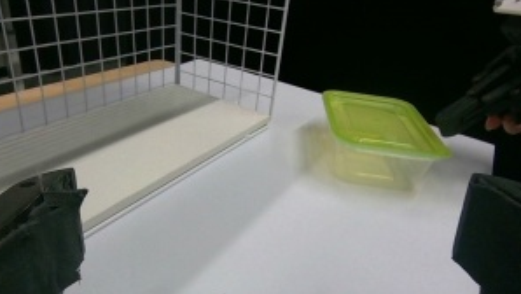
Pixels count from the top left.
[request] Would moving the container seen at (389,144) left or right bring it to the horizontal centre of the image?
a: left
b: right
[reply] a
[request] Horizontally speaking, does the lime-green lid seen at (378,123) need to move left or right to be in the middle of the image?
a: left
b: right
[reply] a
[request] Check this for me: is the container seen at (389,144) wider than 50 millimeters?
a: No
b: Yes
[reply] b
